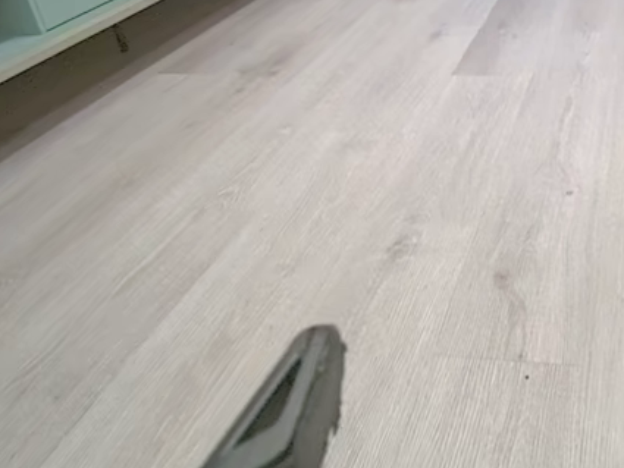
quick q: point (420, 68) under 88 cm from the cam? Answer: No
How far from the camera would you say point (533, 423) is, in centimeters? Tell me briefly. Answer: In camera coordinates, point (533, 423) has a depth of 75.5 cm.
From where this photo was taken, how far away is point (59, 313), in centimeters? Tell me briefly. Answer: From where the picture was taken, point (59, 313) is about 112.8 cm away.
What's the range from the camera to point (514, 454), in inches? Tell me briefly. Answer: In this image, the depth of point (514, 454) is roughly 28.6 in.
